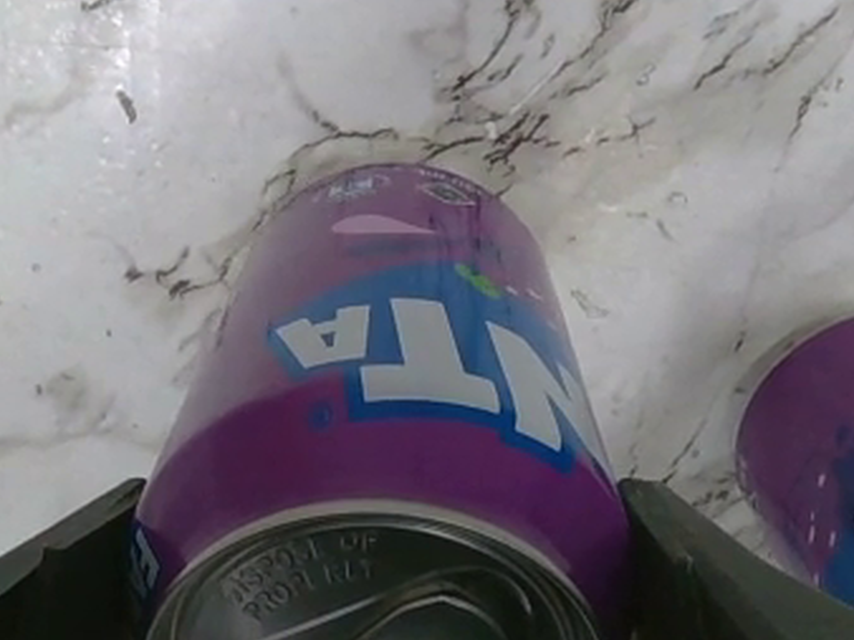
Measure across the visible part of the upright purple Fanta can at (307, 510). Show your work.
True size ≈ 5.7 cm
Edge pixels: (137, 510), (622, 510)
Size in the image = 622 - 137 = 485 px
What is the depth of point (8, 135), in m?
0.197
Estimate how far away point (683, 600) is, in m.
0.104
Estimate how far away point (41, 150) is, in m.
0.199
